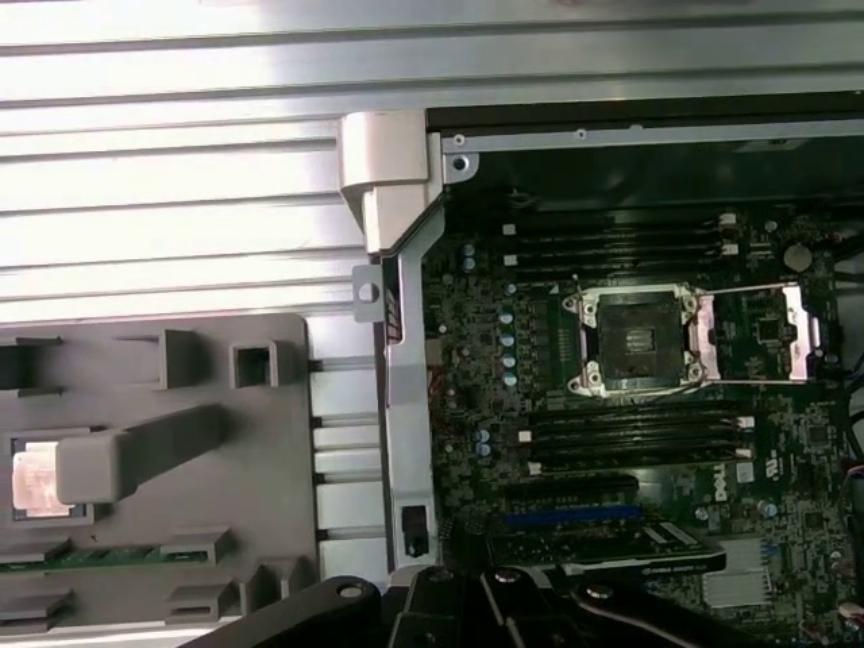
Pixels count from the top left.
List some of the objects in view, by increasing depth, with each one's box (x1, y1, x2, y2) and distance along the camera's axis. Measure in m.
1. metal computer case: [339, 94, 864, 567]; 0.213 m
2. green computer motherboard: [424, 202, 855, 645]; 0.363 m
3. gray plastic tray: [0, 315, 316, 633]; 0.370 m

